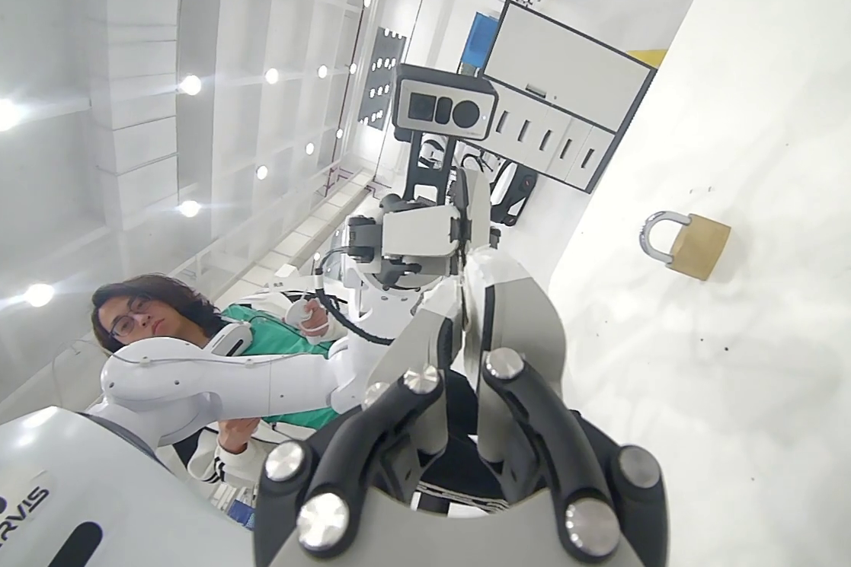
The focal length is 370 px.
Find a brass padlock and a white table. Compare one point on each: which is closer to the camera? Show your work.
Brass padlock: pixel (701, 248), depth ≈ 27.4 cm
White table: pixel (792, 463), depth ≈ 17.8 cm
Compare the depths: 17.8 < 27.4
Answer: white table
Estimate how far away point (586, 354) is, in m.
0.42
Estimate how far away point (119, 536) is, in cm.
29.9
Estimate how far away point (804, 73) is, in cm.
24.0
